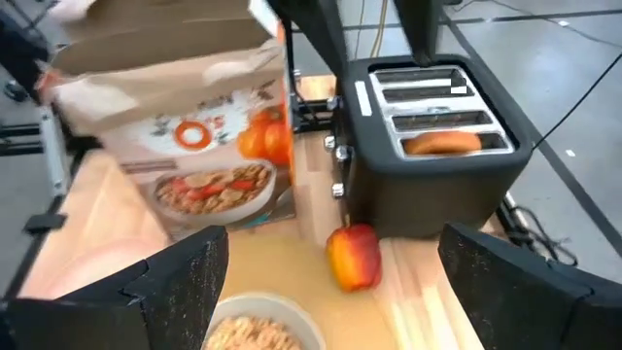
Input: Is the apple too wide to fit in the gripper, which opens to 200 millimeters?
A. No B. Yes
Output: A. No
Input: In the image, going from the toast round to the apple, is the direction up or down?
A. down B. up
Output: A. down
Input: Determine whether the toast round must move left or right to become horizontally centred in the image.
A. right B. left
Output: B. left
